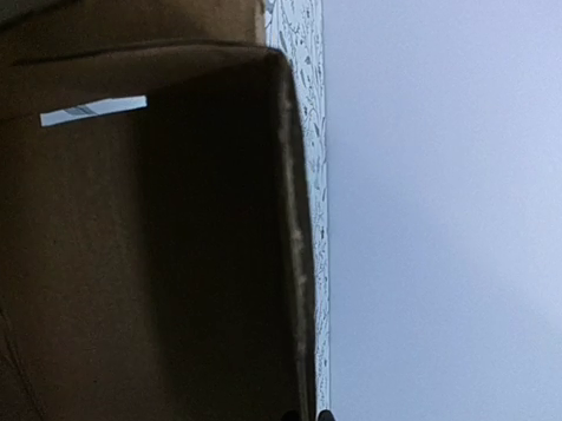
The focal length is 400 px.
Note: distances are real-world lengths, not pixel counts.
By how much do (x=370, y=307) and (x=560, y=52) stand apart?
51.3 centimetres

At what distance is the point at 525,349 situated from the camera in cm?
55.4

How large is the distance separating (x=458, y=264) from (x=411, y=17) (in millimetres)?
390

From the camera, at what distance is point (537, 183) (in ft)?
1.713

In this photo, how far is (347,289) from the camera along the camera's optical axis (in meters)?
0.634

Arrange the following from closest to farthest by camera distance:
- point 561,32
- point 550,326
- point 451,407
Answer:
point 561,32 → point 550,326 → point 451,407

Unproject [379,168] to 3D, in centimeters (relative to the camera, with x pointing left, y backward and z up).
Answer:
(-14.8, -59.4, 6.5)

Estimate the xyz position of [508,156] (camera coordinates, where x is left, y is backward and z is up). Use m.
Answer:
(-0.338, -0.532, 0.083)

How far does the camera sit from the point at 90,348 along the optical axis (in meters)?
0.154

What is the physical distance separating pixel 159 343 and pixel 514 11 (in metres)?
0.641

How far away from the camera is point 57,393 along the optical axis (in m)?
0.143

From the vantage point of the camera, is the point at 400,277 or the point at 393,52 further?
the point at 400,277

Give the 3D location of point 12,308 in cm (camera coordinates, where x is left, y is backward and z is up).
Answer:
(10.9, -13.5, -3.9)

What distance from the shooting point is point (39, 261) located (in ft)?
0.469

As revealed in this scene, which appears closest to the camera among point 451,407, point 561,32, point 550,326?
point 561,32

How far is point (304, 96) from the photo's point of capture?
1.580 feet

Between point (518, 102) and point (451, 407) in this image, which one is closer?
point (518, 102)

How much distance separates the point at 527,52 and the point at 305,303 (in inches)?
23.58

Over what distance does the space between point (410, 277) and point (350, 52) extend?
1.191 feet

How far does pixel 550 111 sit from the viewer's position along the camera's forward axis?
50.1cm

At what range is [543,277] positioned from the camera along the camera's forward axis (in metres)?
0.535

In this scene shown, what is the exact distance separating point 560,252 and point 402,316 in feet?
0.915
